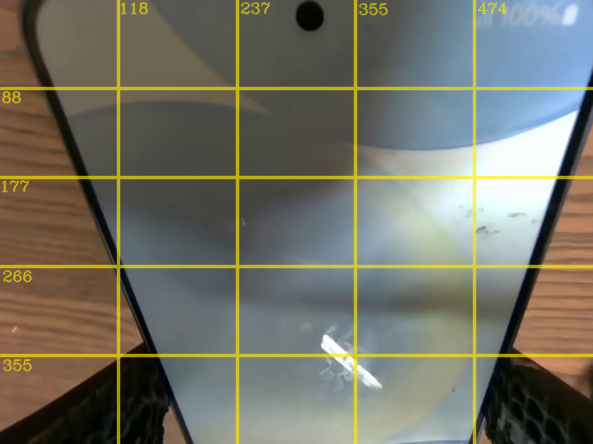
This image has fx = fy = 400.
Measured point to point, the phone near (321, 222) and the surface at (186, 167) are 2.3 centimetres apart.
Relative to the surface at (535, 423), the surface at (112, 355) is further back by 15.0 centimetres.
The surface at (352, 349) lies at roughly 8.0 centimetres from the camera.
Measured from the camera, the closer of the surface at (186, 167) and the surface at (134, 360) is the surface at (186, 167).
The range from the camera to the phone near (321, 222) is 6.6 centimetres.
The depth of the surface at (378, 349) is 7.9 centimetres.
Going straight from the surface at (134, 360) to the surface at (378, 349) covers 5.0 centimetres.
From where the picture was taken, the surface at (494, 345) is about 7.6 centimetres away.
